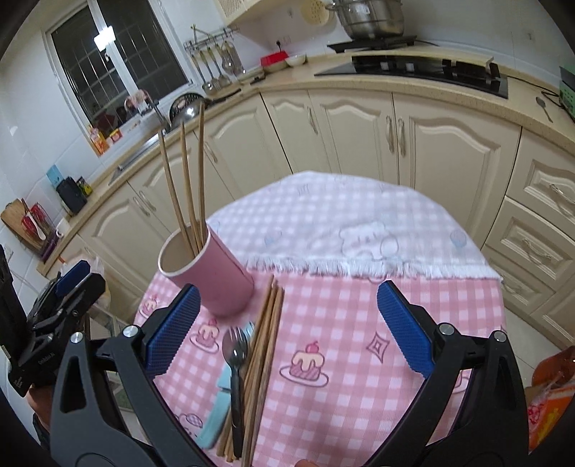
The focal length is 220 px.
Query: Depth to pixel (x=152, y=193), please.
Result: 995 mm
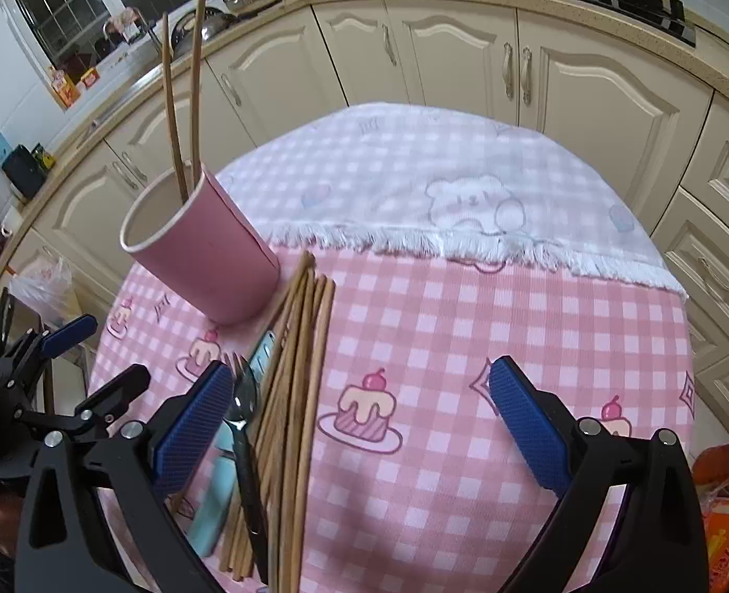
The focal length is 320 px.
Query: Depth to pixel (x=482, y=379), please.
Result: 181 mm
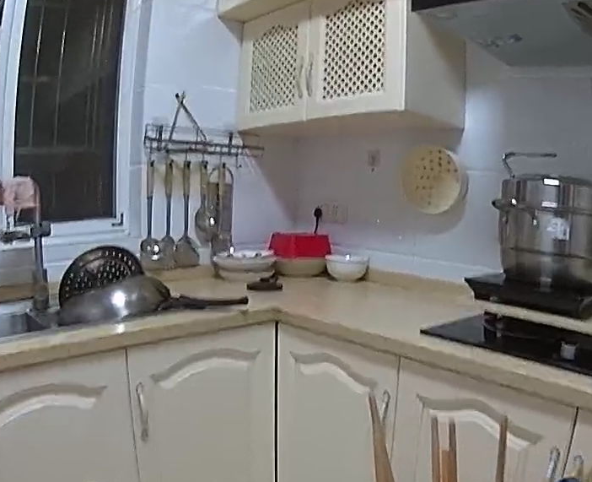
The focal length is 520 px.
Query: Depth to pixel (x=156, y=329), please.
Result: 1133 mm
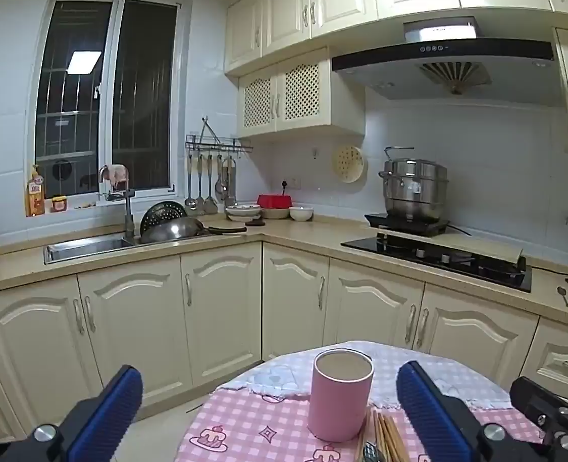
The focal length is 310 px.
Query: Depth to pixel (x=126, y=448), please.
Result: 948 mm
